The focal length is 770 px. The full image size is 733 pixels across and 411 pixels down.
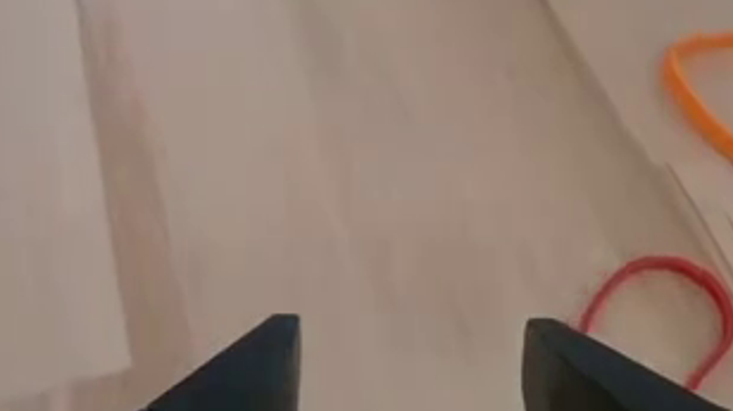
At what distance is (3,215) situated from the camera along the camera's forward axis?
19.5cm

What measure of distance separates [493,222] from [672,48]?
81mm

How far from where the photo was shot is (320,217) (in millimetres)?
195

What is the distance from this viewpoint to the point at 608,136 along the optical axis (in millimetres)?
209

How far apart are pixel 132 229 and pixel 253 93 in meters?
0.052

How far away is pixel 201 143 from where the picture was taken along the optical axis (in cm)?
20.7

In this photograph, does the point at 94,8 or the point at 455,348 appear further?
the point at 94,8

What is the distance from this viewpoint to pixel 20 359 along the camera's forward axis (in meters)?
0.174

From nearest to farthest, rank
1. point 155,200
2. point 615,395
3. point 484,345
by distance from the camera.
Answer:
point 615,395, point 484,345, point 155,200

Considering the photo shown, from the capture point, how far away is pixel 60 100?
21.6 cm

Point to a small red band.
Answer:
(662, 310)

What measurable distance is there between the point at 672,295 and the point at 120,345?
0.129 meters

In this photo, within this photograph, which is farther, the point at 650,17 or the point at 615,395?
the point at 650,17

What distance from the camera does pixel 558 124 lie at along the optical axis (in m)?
0.211

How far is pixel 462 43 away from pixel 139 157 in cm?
9.8

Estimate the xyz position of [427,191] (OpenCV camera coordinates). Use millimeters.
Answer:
(15, -4, 199)

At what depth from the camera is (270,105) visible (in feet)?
0.705

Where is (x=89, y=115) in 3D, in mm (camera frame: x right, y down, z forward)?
(-77, -25, 213)
